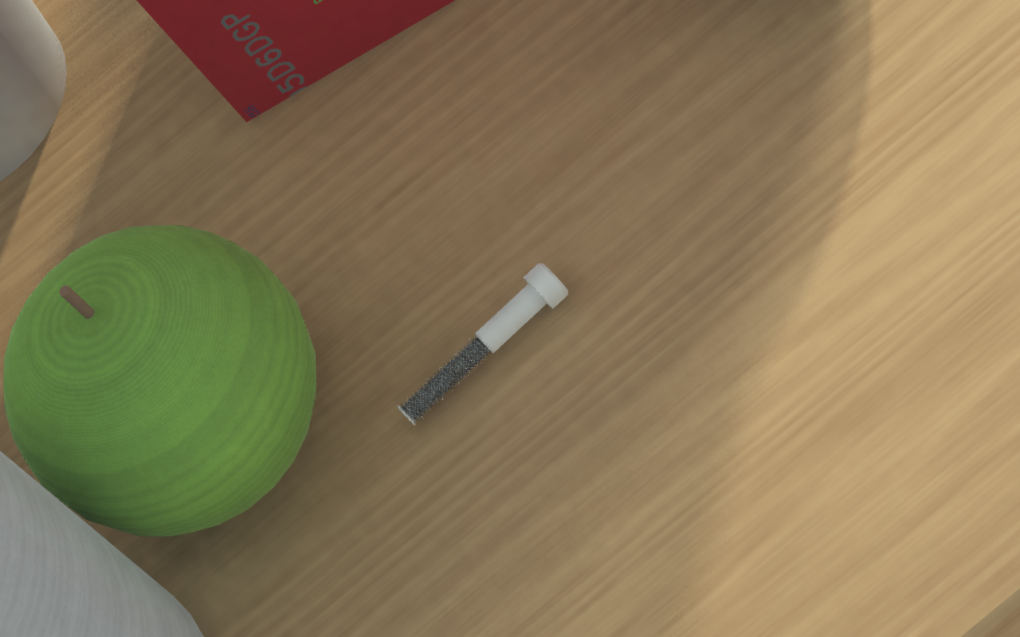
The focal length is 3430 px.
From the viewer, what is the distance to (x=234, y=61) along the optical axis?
785mm

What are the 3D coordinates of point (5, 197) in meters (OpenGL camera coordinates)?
(-0.121, 0.029, -0.822)

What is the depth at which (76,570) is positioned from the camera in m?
0.677

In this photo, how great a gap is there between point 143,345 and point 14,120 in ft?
0.424

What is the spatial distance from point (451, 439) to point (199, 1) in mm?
116

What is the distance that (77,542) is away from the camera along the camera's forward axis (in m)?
0.684

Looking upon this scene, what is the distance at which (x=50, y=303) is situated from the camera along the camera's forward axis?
71.9 centimetres

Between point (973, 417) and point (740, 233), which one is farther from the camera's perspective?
point (740, 233)

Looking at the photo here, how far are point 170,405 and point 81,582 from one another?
46mm

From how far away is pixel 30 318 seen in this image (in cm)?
72.2

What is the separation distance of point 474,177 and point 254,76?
0.200 ft

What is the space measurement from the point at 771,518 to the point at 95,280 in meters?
0.149

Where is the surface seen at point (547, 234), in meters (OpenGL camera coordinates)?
(0.008, 0.018, -0.752)

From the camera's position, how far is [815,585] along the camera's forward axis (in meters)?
0.684

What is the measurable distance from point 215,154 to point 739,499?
0.562 ft

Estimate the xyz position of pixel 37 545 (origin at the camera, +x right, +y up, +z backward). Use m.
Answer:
(-0.091, -0.044, -0.664)

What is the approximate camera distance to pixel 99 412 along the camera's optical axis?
70.5cm

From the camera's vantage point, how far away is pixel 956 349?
27.40 inches

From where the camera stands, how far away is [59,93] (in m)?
0.829
